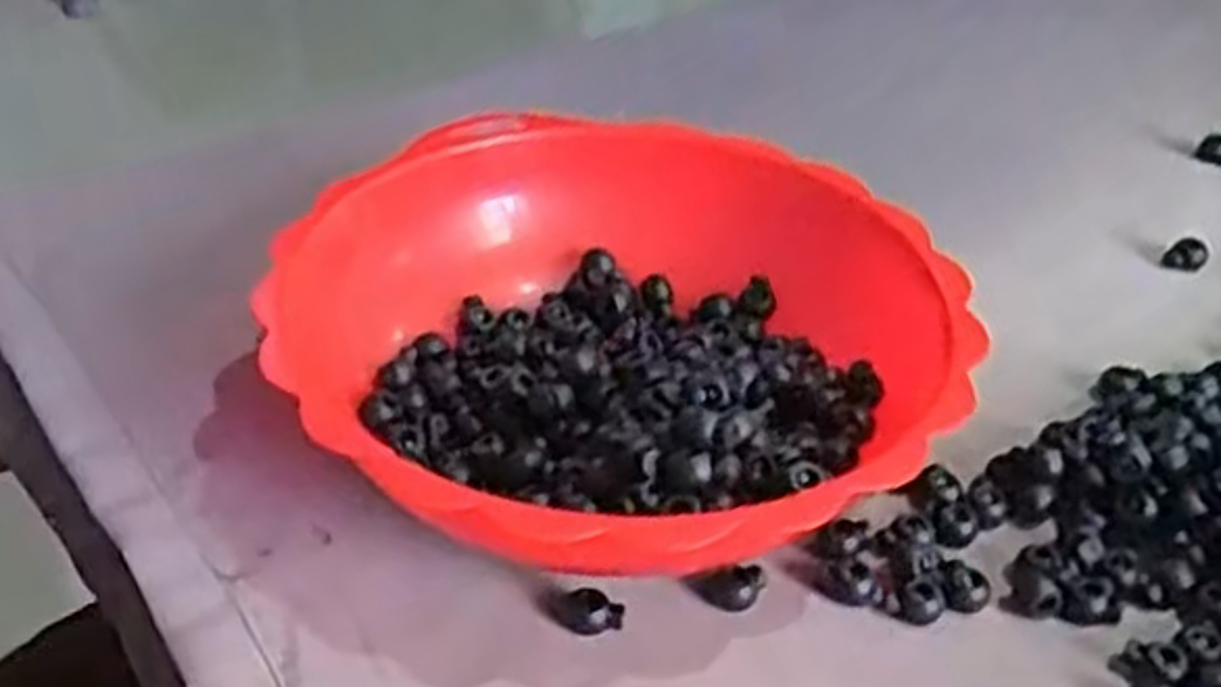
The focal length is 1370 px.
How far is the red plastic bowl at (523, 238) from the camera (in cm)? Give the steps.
Edges: (251, 295), (982, 362)
Real size ≈ 26.4 cm
Size in pixels = √((982 - 251)² + (362 - 295)²) = 734 px
Distance from the camera = focal length · real size / size in pixels = 1370 · 26.4 / 734 = 49.3 cm
